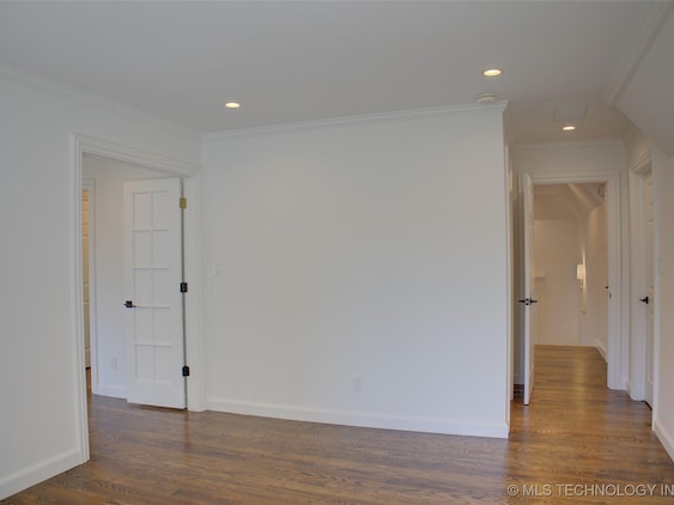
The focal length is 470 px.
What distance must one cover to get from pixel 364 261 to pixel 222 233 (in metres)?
1.33

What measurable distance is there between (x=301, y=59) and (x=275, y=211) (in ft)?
5.26

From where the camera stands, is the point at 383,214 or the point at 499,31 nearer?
the point at 499,31

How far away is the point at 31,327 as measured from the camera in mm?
2811

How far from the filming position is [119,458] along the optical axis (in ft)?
10.5

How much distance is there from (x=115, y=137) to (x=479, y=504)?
3.30 meters

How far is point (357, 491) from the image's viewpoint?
8.85 ft

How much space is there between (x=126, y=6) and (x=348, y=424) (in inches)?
124

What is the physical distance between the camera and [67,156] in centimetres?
303

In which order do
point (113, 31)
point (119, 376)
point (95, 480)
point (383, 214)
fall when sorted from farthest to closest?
point (119, 376) > point (383, 214) > point (95, 480) > point (113, 31)

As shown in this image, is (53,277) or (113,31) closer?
(113,31)

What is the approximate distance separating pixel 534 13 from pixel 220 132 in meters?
2.76

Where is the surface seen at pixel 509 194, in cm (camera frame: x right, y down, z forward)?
(138, -46, 378)

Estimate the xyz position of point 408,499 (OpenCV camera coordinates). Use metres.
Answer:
(0.39, 1.35, 2.59)

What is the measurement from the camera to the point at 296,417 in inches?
155

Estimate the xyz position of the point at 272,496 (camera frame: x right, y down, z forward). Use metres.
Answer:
(-0.36, 1.37, 2.67)

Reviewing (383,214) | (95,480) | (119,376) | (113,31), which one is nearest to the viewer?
(113,31)

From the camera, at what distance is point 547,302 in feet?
27.2

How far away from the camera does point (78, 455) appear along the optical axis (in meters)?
3.08

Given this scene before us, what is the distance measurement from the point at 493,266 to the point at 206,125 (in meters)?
2.55

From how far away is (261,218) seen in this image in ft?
13.3

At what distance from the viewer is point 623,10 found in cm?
209

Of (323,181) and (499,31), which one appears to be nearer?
(499,31)
